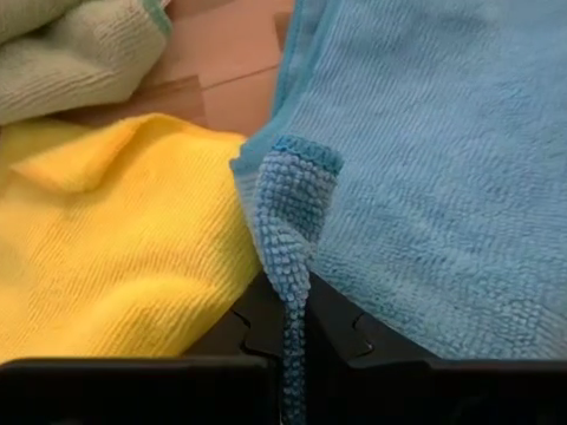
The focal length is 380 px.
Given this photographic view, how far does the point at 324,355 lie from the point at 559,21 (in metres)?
0.174

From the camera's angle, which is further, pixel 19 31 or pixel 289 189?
pixel 19 31

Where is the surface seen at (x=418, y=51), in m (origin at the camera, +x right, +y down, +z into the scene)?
(0.057, -0.068, 0.166)

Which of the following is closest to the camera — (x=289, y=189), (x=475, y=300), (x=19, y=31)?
(x=289, y=189)

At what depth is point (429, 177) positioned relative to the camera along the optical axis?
15.1 centimetres

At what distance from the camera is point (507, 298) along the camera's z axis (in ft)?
0.442

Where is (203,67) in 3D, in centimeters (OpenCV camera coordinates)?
(-3.9, -7.0, 18.4)

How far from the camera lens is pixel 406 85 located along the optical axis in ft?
0.538

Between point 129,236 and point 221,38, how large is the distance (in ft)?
0.350

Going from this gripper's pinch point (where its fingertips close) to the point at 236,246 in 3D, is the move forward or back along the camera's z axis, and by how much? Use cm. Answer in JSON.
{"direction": "forward", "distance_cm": 2.7}

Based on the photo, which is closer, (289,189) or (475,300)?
(289,189)

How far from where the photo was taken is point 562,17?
0.163 m

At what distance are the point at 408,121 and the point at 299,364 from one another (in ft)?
0.371

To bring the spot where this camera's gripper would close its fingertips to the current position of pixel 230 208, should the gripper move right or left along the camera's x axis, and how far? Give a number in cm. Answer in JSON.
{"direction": "left", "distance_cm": 2.2}

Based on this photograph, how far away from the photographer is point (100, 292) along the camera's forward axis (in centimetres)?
14.0

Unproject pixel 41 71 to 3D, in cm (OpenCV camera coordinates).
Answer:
(-10.3, -6.0, 15.5)

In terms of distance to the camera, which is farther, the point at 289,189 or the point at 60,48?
the point at 60,48

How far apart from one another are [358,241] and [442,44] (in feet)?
0.308

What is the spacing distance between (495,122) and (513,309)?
7.3 cm

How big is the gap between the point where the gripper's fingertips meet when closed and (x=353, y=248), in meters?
0.040

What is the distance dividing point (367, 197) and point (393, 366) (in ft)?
0.348

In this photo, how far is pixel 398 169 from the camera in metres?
0.152

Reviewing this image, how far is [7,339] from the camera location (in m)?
0.142

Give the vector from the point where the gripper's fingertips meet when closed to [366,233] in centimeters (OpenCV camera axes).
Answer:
(2.8, -1.2, 3.4)

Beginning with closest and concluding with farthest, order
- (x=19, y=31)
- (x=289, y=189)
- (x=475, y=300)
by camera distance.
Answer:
1. (x=289, y=189)
2. (x=475, y=300)
3. (x=19, y=31)

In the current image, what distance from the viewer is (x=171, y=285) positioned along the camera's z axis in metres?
0.130

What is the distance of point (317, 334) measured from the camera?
7.3 cm
